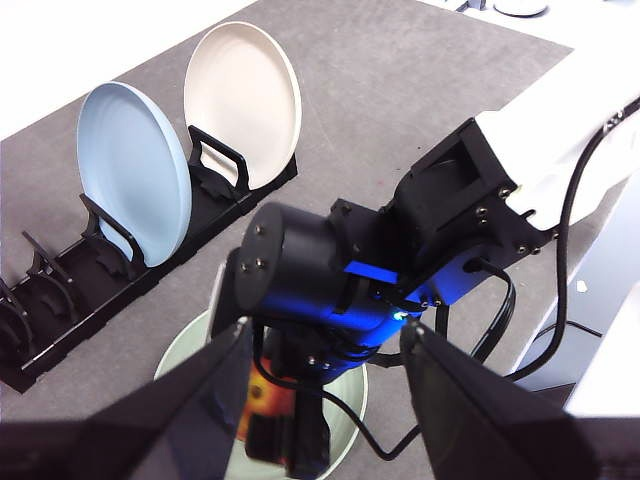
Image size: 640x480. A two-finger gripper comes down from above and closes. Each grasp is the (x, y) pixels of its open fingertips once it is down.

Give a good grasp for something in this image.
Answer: [[364, 460], [384, 436]]

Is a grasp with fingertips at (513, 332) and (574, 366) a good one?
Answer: No

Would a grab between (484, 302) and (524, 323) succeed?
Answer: Yes

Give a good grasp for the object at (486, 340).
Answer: [[474, 308], [524, 335]]

